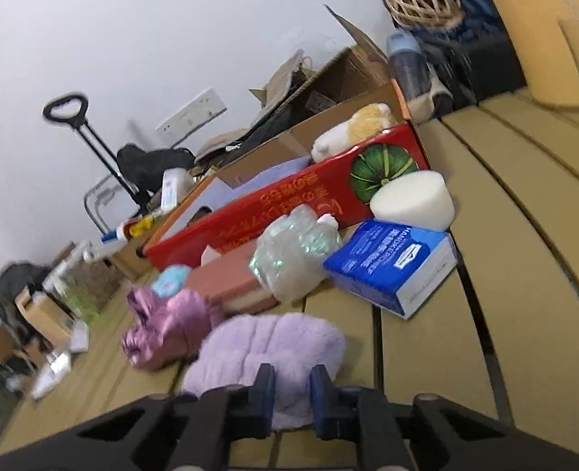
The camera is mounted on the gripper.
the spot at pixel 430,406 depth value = 3.0 in
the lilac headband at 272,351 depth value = 6.1 in
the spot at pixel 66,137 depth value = 45.4 in
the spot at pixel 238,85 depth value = 39.4 in
